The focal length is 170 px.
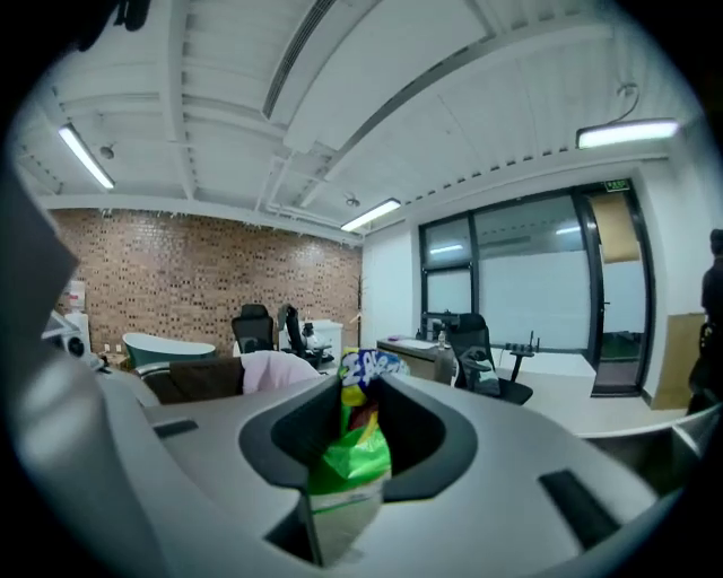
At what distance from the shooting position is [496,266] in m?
2.119

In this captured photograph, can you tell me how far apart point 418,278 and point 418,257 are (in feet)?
1.248

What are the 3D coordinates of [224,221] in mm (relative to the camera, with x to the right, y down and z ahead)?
(-2391, -1202, 2420)

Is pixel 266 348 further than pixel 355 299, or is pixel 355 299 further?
pixel 355 299

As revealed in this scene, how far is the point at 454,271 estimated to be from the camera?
262.2cm

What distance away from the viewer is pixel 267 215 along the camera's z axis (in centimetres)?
276.3

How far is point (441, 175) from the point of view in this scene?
6.683 ft

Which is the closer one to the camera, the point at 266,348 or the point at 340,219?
the point at 266,348

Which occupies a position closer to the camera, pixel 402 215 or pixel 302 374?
pixel 302 374

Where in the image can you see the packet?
(353, 446)

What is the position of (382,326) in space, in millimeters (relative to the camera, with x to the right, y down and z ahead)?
(446, 744, 3378)

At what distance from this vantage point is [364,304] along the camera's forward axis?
12.597 feet

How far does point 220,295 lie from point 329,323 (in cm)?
210.9

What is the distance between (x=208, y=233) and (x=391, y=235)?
337.6cm

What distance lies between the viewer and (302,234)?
129.55 inches

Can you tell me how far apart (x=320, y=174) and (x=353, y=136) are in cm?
84.8

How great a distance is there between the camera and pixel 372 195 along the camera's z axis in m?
2.677

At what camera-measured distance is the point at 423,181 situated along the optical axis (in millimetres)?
2213
